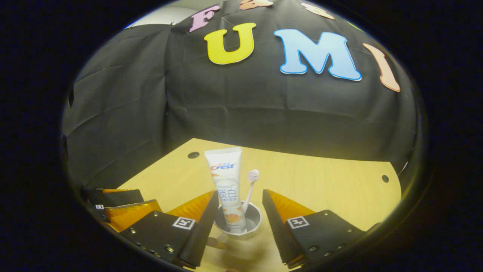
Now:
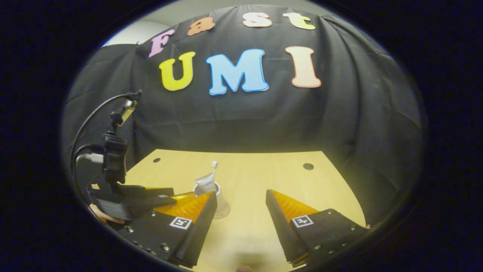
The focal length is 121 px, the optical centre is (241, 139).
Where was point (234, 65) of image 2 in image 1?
[315, 43]
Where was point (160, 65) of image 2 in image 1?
[205, 37]
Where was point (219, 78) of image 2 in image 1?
[295, 53]
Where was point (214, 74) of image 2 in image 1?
[288, 49]
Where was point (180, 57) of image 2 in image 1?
[235, 28]
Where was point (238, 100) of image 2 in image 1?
[322, 86]
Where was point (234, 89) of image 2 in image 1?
[319, 70]
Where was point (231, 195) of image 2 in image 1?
hidden
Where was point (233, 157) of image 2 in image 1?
[306, 159]
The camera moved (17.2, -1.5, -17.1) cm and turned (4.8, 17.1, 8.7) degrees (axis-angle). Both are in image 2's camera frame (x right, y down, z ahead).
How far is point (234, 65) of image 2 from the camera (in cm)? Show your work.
Same point in image 1: (315, 43)
Lens distortion: too large to triangulate
Depth by eye ~ 53.5 cm
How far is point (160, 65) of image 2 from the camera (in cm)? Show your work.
Same point in image 1: (205, 37)
Lens distortion: too large to triangulate
Depth by eye ~ 56.2 cm
